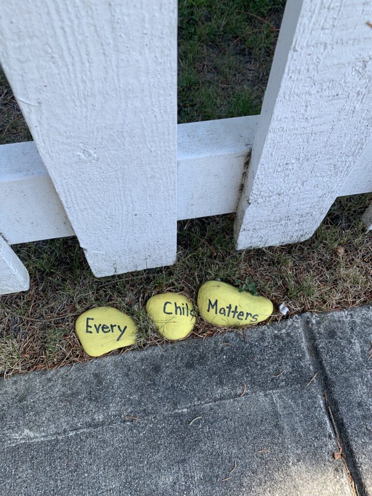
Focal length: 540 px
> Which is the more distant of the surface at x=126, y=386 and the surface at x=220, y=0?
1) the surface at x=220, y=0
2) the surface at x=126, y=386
1)
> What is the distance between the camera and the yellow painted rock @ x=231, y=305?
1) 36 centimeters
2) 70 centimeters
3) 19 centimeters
2)
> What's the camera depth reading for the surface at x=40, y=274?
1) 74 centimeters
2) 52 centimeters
1)
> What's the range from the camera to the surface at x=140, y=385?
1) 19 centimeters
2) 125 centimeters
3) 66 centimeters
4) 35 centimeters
3)
